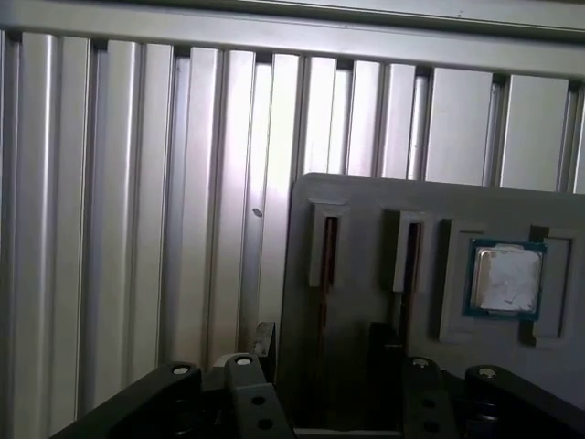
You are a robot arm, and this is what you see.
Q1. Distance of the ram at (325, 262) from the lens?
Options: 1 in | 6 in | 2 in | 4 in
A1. 6 in

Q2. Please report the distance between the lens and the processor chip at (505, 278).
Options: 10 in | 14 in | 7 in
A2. 7 in

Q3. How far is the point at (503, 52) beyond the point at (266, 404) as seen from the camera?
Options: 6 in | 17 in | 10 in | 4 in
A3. 4 in

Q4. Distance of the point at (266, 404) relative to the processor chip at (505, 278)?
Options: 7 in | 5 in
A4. 5 in

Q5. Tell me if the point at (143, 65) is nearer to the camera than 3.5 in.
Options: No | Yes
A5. No

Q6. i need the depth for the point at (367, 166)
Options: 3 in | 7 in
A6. 7 in

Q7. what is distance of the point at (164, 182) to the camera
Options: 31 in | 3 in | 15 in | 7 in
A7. 7 in

